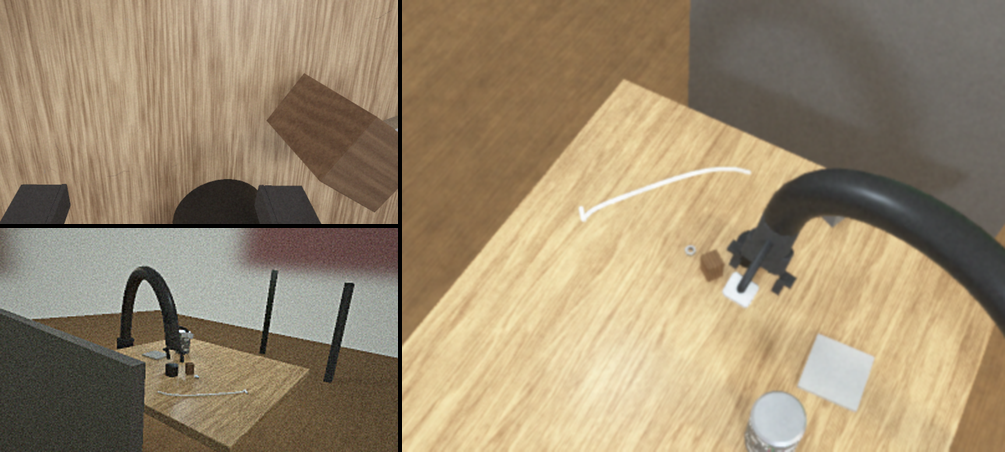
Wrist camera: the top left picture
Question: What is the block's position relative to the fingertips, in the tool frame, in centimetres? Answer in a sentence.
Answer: Along the gripper's own axes, the block is offset from the fingertips by 6.0 cm to the right, 1.5 cm up and 0.7 cm forward.

